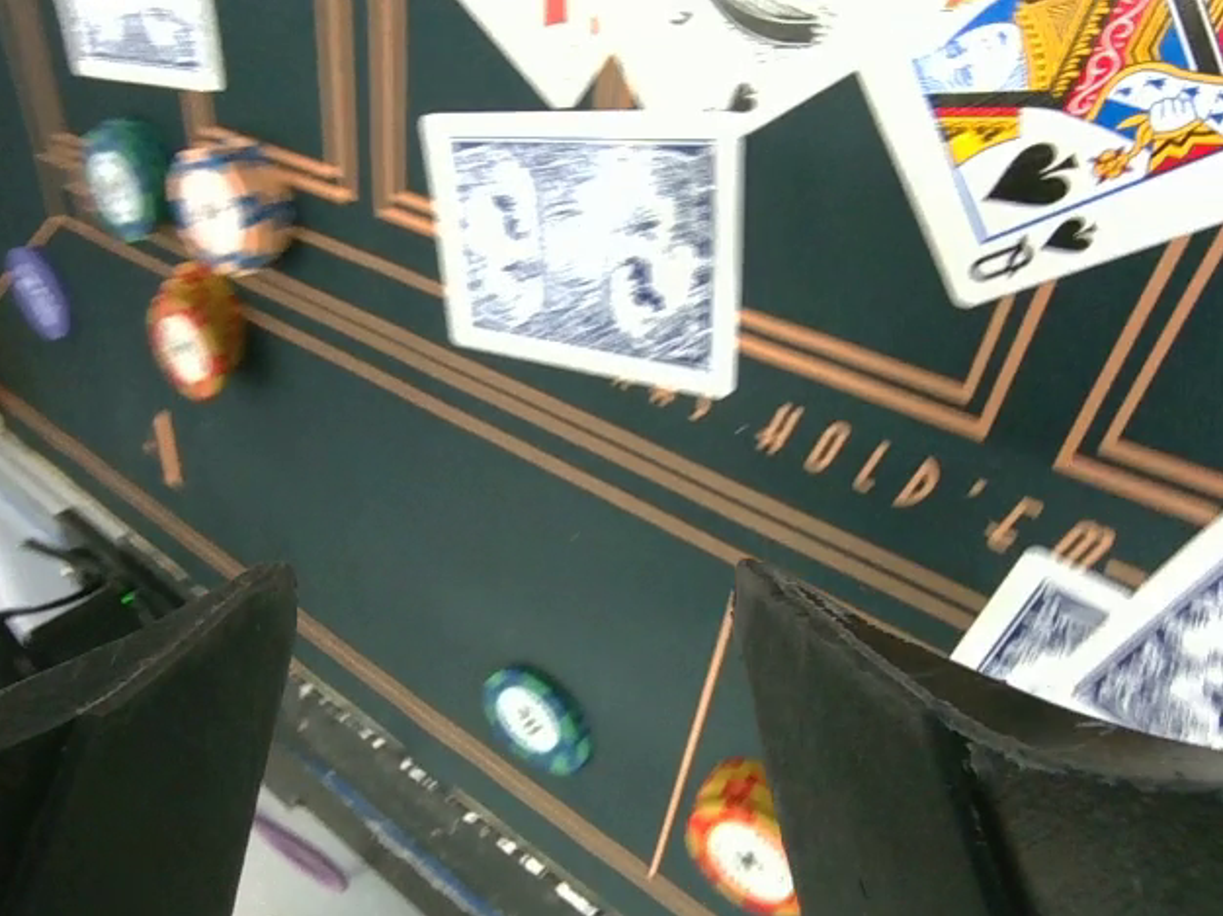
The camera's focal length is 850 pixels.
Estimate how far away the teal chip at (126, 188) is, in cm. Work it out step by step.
Physical size ≈ 4.3 cm
Opposite edges: (126, 120), (126, 241)
Size in pixels = 241 − 120 = 121 px
Depth = focal length × physical size ÷ size in pixels = 850 × 4.3 ÷ 121 = 30.2 cm
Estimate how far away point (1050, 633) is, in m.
0.175
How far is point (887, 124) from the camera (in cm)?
15.4
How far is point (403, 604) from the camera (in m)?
0.334
